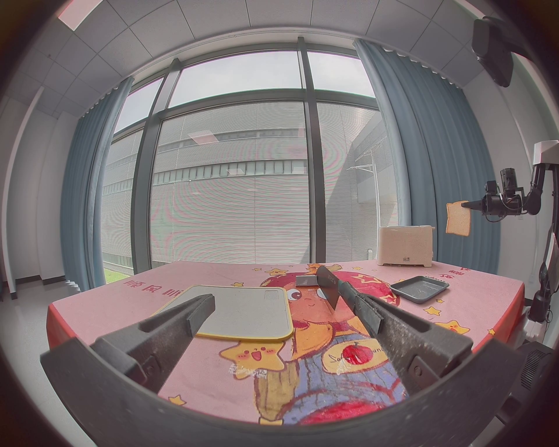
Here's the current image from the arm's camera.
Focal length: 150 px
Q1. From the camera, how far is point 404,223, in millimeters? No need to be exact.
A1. Roughly 772 millimeters.

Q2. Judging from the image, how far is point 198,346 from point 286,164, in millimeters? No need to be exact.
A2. Roughly 1053 millimeters.

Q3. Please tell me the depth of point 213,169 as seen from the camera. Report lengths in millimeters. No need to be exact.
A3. Roughly 1030 millimeters.

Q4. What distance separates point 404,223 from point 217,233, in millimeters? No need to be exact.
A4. Roughly 1228 millimeters.

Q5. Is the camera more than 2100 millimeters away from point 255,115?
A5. No.

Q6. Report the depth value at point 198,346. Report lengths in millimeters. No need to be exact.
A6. Roughly 162 millimeters.

